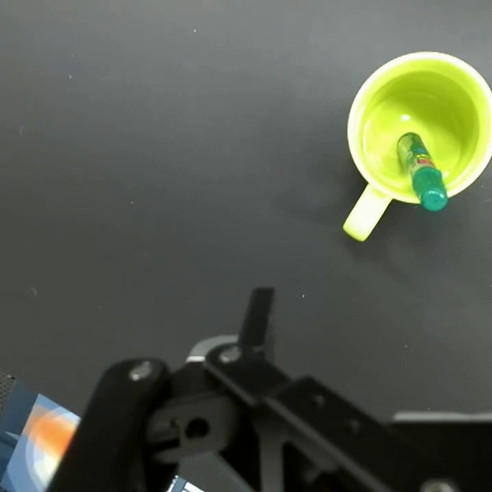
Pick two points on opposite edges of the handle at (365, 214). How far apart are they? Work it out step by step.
True size: about 3.5 cm
Endpoints: (351, 237), (379, 192)
Size in pixels = sqrt((379 - 351)^2 + (237 - 192)^2) = 53 px
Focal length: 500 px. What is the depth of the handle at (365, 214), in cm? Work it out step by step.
Distance from the camera = focal length * true size / size in pixels = 500 * 3.5 / 53 = 33.0 cm
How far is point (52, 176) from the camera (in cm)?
42.1
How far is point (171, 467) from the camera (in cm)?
11.3
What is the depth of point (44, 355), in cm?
44.2
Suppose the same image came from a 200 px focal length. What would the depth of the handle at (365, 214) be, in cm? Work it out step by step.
Distance from the camera = focal length * true size / size in pixels = 200 * 3.5 / 53 = 13.2 cm
